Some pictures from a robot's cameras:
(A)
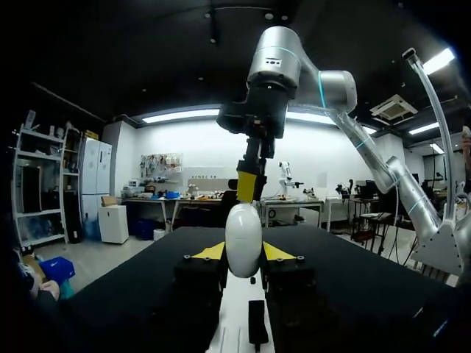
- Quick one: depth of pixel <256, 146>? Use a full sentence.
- The depth of pixel <256, 146> is 0.19 m.
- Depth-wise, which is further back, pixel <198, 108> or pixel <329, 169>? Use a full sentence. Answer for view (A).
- Looking at pixel <198, 108> and pixel <329, 169>, the one further back is pixel <329, 169>.
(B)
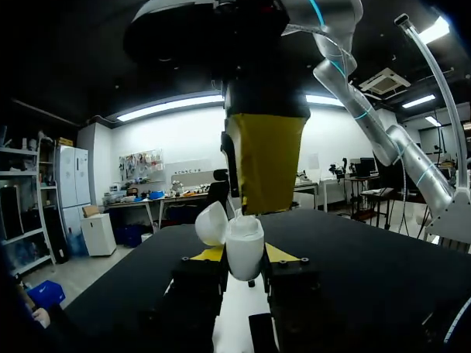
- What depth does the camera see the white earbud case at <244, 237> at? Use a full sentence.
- The distance between the lens and the white earbud case at <244, 237> is 0.09 m.
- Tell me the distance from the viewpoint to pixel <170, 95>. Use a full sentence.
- The camera sees pixel <170, 95> at a depth of 2.79 m.
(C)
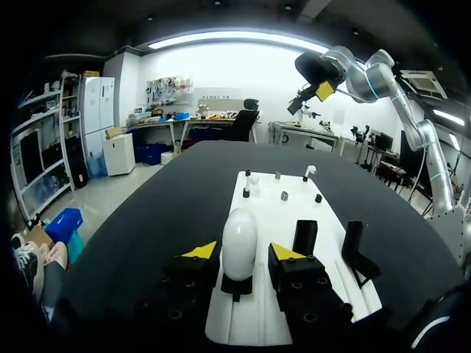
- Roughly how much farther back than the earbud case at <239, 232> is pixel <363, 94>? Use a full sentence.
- With the earbud case at <239, 232> set to zero depth, pixel <363, 94> sits at 0.21 m.
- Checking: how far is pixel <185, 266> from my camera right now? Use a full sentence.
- The distance from the camera to pixel <185, 266> comes out to 0.07 m.
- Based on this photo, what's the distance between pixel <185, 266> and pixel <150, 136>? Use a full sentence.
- The distance of pixel <185, 266> from pixel <150, 136> is about 3.58 m.
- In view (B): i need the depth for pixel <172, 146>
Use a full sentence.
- Measured from the camera, pixel <172, 146> is 3.12 m away.
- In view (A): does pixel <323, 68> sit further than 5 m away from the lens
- No.
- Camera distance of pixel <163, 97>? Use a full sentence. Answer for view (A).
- From where the picture was taken, pixel <163, 97> is about 2.80 m away.
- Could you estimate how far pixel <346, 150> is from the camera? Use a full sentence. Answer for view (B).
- The camera depth at pixel <346, 150> is 3.22 m.
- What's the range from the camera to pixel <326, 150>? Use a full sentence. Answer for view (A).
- The camera sees pixel <326, 150> at a depth of 3.27 m.
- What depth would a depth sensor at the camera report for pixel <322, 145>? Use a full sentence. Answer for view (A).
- From the lens, pixel <322, 145> is about 3.28 m away.
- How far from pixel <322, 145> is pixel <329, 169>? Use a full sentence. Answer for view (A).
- The direct distance between pixel <329, 169> and pixel <322, 145> works out to 0.58 m.
